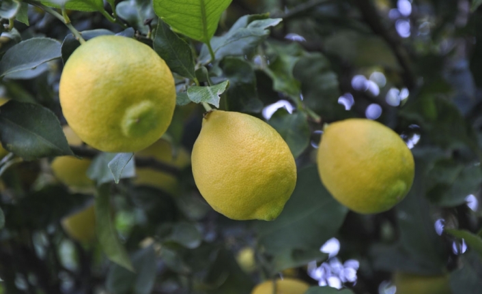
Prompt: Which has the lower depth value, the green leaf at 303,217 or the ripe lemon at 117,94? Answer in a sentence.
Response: Comparing how far the green leaf at 303,217 and the ripe lemon at 117,94 are from the camera, the nearer is the ripe lemon.

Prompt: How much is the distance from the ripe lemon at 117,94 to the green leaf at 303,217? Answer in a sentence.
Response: The actual distance between the ripe lemon at 117,94 and the green leaf at 303,217 is close to 249 mm.

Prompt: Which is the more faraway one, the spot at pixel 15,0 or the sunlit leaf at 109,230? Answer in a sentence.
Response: Between the spot at pixel 15,0 and the sunlit leaf at 109,230, the more distant from the lens is the sunlit leaf at 109,230.

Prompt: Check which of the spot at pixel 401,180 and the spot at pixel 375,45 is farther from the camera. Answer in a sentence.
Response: Between the spot at pixel 401,180 and the spot at pixel 375,45, the greater distance from the camera belongs to the spot at pixel 375,45.

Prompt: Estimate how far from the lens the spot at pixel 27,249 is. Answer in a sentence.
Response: The spot at pixel 27,249 appears at a camera distance of 721 mm.

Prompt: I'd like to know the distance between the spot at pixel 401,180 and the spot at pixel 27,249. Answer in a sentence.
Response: As the crow flies, the spot at pixel 401,180 to the spot at pixel 27,249 is 402 mm.

